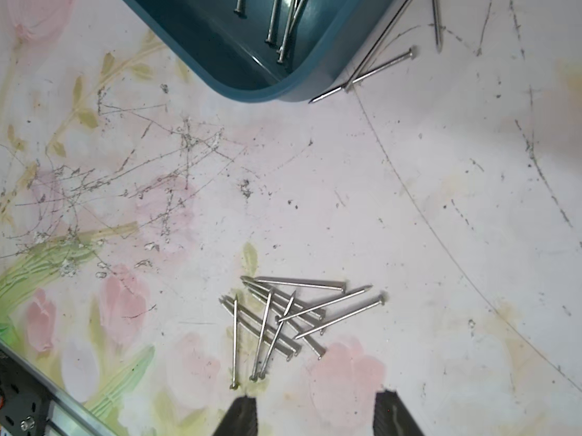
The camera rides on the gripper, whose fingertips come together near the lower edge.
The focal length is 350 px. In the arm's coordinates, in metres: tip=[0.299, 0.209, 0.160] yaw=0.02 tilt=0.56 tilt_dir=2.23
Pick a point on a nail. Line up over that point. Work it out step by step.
Nail: pixel (381, 300)
Spot straight below the gripper: (391, 289)
Gap right in the picture ≈ -0.006 m
Gap up in the picture ≈ -0.008 m
Picture right, in the arm's axes = (cos(yaw), sin(yaw)) = (cos(0.02), sin(0.02)) = (1.000, 0.020)
Picture up, in the arm's axes = (-sin(yaw), cos(yaw)) = (-0.020, 1.000)
Move = gap right · picture right + gap up · picture up = -0.006 · (1.000, 0.020) + (-0.008) · (-0.020, 1.000) = (-0.006, -0.008) m
Goal = tip + move = (0.299, 0.209) + (-0.006, -0.008) = (0.293, 0.201) m
Length of the move = √((-0.006)² + (-0.008)²) = 0.010 m
Lined up before the move (within 0.02 m)? 0.010 < 0.02, so yes
